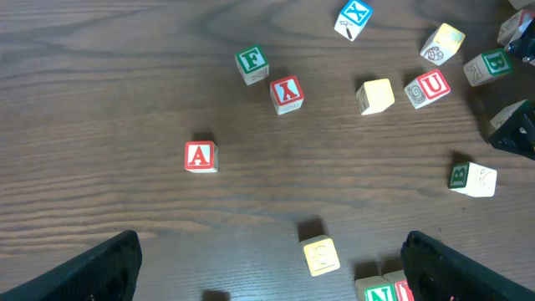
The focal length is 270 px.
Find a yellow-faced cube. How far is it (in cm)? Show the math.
Location: (319, 254)
Opposite edges: (314, 237), (326, 272)
Size in pixels = √((326 − 314)² + (272 − 237)²) = 37 px
Actual size ≈ 3.5 cm
Distance from the camera = focal length × actual size ÷ size in pixels = 270 × 3.5 ÷ 37 = 25.5 cm
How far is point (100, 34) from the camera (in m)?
0.344
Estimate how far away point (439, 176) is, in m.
0.316
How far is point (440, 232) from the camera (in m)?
0.304
